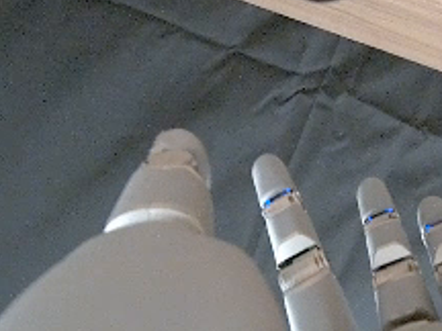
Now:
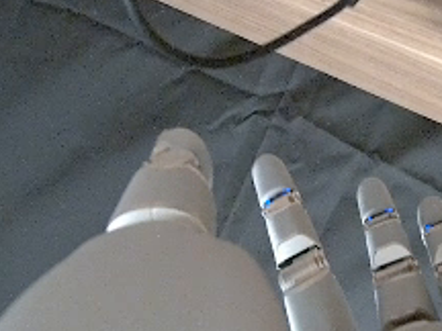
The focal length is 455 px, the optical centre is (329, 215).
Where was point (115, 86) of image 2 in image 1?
[158, 74]
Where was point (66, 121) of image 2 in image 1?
[112, 112]
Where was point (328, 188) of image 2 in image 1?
[375, 165]
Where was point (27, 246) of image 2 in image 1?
[80, 236]
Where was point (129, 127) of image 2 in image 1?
[174, 114]
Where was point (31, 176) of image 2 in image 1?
[81, 168]
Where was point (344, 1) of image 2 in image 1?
out of view
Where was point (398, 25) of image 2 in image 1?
out of view
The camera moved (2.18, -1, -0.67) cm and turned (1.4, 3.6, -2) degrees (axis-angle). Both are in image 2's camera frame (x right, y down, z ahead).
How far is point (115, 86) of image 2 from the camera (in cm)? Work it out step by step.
In image 1: (158, 74)
Lens distortion: small, but non-square pixels can throw off triangulation
Depth: about 57.0 cm
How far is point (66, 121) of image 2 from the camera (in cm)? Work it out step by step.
In image 1: (112, 112)
Lens distortion: small, but non-square pixels can throw off triangulation
Depth: about 59.3 cm
